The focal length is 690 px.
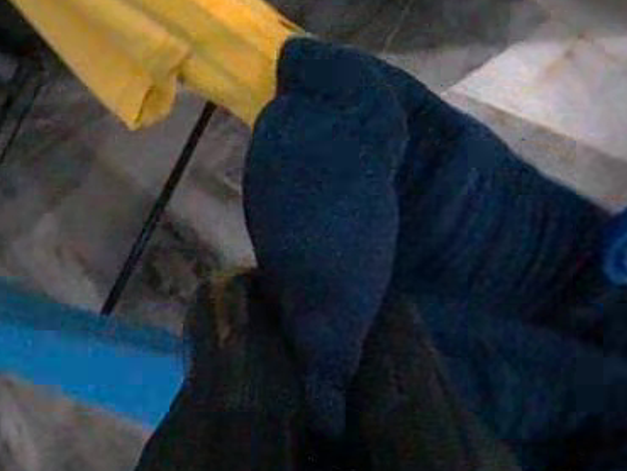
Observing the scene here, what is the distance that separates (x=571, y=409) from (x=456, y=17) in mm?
991

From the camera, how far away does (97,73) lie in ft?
1.837

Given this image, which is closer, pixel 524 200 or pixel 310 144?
pixel 310 144

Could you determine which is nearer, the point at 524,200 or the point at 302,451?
the point at 302,451

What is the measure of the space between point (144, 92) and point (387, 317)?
54.1cm

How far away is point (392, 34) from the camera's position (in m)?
1.107

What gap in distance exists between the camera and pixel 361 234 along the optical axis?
79 mm

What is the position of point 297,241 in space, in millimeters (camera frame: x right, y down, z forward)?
(-2, 1, 79)

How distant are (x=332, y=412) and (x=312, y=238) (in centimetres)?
2.0

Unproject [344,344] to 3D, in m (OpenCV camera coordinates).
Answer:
(0.003, 0.011, 0.070)

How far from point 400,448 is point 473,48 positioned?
1.018 meters

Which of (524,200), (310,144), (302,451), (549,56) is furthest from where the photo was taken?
(549,56)

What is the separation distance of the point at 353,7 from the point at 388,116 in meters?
1.150

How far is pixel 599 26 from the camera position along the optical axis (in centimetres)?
93.6

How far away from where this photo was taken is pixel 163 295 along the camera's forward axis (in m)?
1.178

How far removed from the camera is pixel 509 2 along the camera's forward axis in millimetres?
1013

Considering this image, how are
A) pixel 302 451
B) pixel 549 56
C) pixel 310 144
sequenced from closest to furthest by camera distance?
pixel 302 451, pixel 310 144, pixel 549 56

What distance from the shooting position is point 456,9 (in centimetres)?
105.5

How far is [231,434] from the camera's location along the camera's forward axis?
0.060 meters

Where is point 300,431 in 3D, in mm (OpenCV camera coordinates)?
(-1, 19, 65)

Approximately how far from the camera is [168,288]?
117.6 centimetres

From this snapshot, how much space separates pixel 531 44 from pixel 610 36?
0.321 ft
